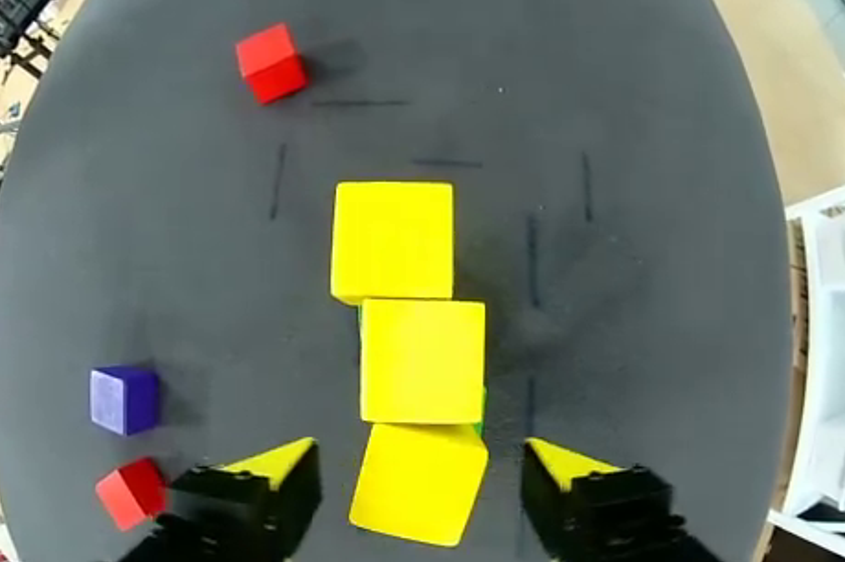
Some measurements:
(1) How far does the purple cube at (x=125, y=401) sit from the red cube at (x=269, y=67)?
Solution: Around 7.3 inches.
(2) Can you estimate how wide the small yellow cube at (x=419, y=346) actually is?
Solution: Around 1.2 inches.
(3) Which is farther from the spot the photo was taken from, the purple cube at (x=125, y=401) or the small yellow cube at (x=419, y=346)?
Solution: The purple cube.
